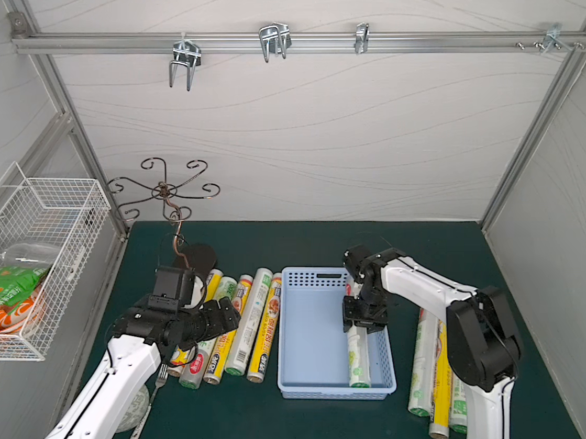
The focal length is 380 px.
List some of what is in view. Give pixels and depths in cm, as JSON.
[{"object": "thin yellow wrap roll", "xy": [260, 359], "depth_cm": 90.2}, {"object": "white translucent wrap roll", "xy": [236, 366], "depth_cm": 88.8}, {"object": "silver green grape wrap roll", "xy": [196, 374], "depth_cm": 87.7}, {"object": "yellow PE wrap roll", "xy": [223, 347], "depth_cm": 92.1}, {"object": "brown metal hook stand", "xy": [166, 193], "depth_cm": 86.2}, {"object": "metal fork", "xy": [163, 371], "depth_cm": 91.0}]
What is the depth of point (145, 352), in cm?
51.8
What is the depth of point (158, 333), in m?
0.537
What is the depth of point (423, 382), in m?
0.864
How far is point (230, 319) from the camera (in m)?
0.725
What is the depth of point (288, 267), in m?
1.014
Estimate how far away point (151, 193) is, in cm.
85.6
